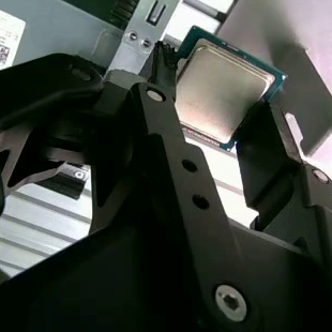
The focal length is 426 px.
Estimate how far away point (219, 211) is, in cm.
8.3
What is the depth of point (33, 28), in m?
0.209
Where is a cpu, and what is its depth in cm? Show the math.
Location: (218, 93)
Endpoints: (195, 132), (239, 50)
Size in pixels = sqrt((239 - 195)**2 + (132 - 50)**2) = 93 px
Real size ~ 3.4 cm
Depth = focal length * real size / size in pixels = 426 * 3.4 / 93 = 15.6 cm
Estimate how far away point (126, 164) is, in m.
0.106
